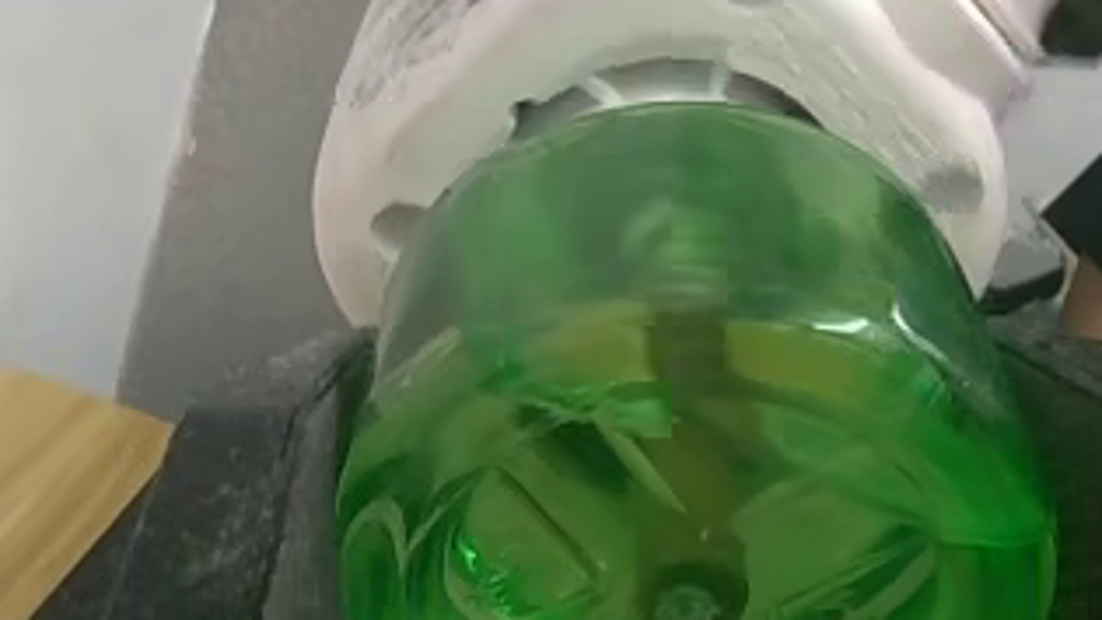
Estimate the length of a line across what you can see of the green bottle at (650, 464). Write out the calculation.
True size ~ 3.9 cm
Edge pixels: (348, 464), (1030, 464)
Apparent size = 1030 - 348 = 682 px
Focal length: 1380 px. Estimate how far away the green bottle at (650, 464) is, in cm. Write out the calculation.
Depth = focal length * true size / apparent size = 1380 * 3.9 / 682 = 7.9 cm
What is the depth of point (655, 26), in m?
0.11
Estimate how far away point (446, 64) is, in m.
0.11
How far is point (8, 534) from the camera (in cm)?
45.9
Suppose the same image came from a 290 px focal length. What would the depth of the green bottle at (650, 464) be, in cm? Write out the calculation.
Depth = focal length * true size / apparent size = 290 * 3.9 / 682 = 1.7 cm
